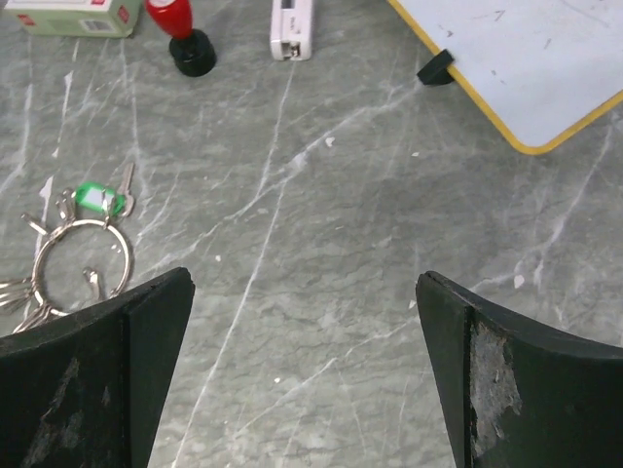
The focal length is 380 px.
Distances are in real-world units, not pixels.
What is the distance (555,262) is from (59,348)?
1.075 ft

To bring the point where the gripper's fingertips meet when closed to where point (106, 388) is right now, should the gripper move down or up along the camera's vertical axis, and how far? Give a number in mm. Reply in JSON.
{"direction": "down", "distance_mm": 20}

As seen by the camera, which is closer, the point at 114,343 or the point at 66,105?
the point at 114,343

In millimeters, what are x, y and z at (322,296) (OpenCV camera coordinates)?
(3, 52, 304)

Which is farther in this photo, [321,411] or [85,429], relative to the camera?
[321,411]

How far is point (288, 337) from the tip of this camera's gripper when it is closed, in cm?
16.2

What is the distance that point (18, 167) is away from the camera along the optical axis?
0.356m

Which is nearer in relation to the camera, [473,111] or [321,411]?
[321,411]

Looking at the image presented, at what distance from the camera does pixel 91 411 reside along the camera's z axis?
0.274 ft

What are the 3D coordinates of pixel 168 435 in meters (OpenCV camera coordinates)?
(-0.111, 0.151, 0.281)

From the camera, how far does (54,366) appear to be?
7.3 centimetres

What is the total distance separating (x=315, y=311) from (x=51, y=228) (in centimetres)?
24.6

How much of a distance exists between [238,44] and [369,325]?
0.298 metres

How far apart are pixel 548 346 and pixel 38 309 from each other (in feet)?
1.212

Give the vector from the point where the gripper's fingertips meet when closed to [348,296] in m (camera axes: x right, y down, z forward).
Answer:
(0.027, 0.035, 0.153)

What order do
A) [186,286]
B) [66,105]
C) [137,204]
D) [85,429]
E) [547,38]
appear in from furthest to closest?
1. [66,105]
2. [137,204]
3. [547,38]
4. [186,286]
5. [85,429]

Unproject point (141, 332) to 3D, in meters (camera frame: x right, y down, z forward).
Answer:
(-0.050, 0.029, 0.108)

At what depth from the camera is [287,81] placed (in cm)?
36.5

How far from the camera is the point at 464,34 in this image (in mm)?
321

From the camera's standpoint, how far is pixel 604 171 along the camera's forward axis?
0.320 m

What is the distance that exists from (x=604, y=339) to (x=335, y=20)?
0.365 meters

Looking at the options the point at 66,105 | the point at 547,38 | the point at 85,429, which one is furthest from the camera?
the point at 66,105

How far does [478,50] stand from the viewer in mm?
317

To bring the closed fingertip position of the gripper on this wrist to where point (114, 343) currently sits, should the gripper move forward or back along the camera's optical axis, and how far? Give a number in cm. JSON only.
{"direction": "back", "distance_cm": 5.6}

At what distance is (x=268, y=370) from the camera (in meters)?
0.290

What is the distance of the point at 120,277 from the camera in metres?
0.319

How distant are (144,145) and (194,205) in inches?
3.17
